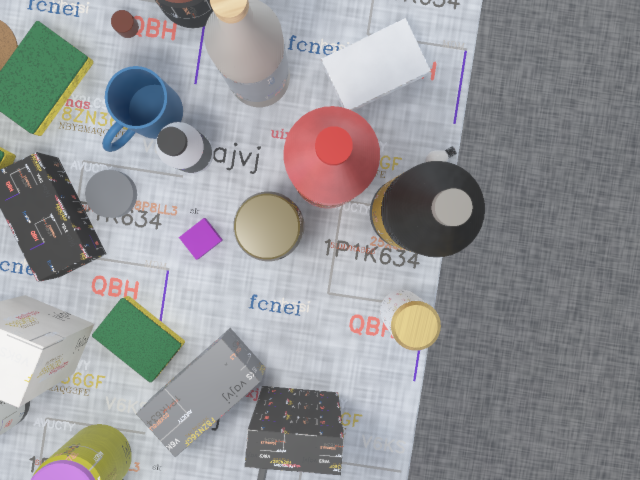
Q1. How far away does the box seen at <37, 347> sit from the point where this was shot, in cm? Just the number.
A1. 71.0

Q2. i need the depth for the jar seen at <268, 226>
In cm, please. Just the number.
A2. 76.1

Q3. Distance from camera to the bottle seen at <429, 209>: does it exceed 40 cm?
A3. Yes

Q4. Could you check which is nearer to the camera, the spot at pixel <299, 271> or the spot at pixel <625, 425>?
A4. spot at pixel <299, 271>

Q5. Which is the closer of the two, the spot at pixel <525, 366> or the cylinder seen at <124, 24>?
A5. cylinder seen at <124, 24>

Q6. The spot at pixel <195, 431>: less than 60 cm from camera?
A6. No

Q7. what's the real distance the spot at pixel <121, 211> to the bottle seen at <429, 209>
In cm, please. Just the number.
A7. 42.5

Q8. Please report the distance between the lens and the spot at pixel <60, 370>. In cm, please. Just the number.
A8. 80.8

